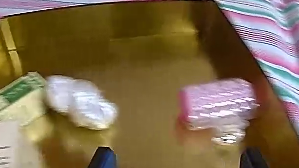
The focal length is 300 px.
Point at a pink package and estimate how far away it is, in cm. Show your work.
Position in the image: (218, 103)
Edge pixels: (180, 112), (255, 112)
Span in pixels = 255 - 180 = 75 px
Real span ≈ 6.8 cm
Distance from the camera = focal length · real span / span in pixels = 300 · 6.8 / 75 = 27.2 cm
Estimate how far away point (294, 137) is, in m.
0.212
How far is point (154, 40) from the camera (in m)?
0.371
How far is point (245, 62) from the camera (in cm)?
29.1
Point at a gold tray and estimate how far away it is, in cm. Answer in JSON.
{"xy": [165, 35], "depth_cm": 37.6}
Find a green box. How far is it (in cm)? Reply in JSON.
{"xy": [14, 99], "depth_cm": 24.2}
